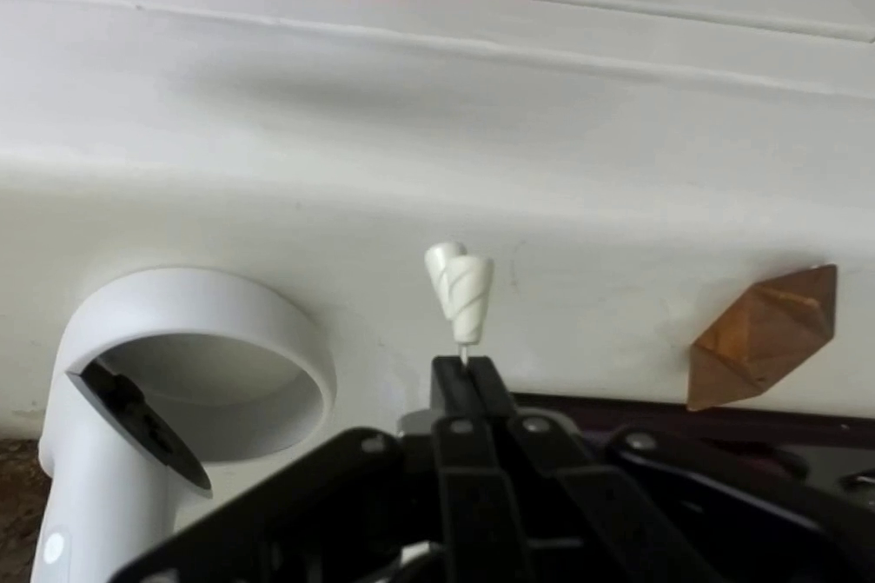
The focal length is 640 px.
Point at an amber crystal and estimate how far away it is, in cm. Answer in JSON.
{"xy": [759, 339], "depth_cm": 21.7}
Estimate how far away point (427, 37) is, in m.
0.222
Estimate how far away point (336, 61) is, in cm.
21.0
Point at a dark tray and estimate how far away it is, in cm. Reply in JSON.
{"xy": [600, 411], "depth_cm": 27.0}
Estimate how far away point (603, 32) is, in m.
0.229
